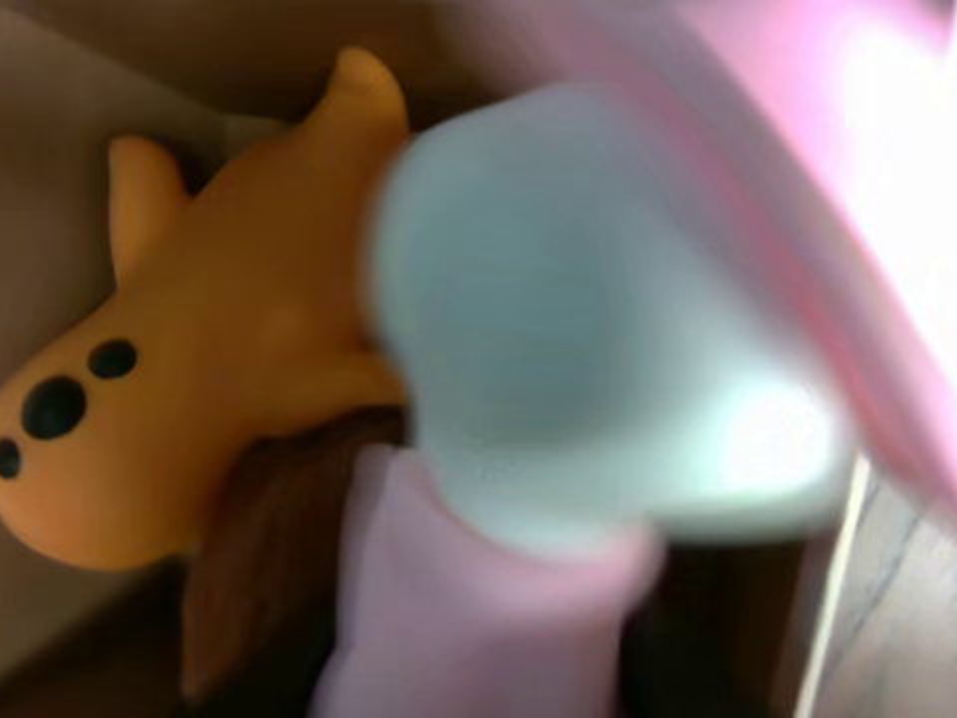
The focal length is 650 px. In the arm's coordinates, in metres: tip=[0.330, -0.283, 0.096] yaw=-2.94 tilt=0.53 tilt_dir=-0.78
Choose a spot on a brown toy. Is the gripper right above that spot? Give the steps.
Brown toy: pixel (220, 358)
Going straight down, the gripper lands at: (460, 588)
Offset right in the image ≈ -0.071 m
Offset up in the image ≈ 0.033 m
Image right, in the arm's axes = (cos(yaw), sin(yaw)) = (cos(-2.94), sin(-2.94)) = (-0.980, -0.200)
Image up, in the arm's axes = (-sin(yaw), cos(yaw)) = (0.200, -0.980)
Move = offset right × image right + offset up × image up = -0.071 × (-0.980, -0.200) + 0.033 × (0.200, -0.980) = (0.076, -0.018) m
Target = tip + move = (0.330, -0.283) + (0.076, -0.018) = (0.406, -0.301) m
Distance to move = √(0.076² + (-0.018)²) = 0.078 m
Lined up (within 0.02 m)? 0.078 ≥ 0.02, so no
